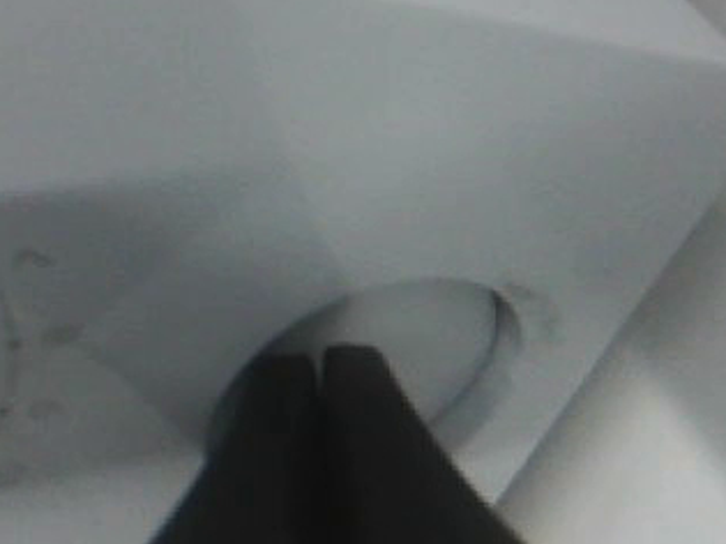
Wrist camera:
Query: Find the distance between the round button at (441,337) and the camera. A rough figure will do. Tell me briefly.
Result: From the viewpoint of this photo, the round button at (441,337) is 12 cm away.
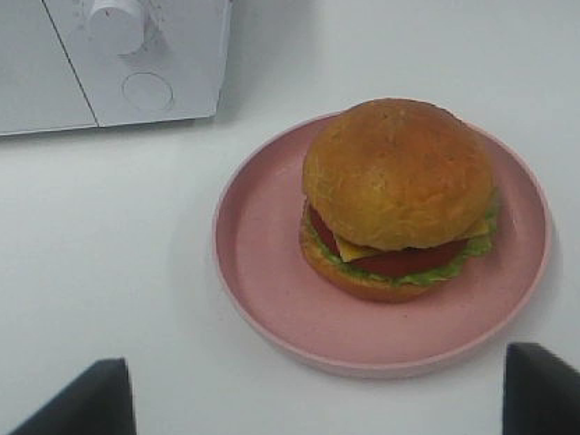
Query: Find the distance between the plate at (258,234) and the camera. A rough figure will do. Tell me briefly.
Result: From the viewpoint of this photo, the plate at (258,234) is 46 cm away.
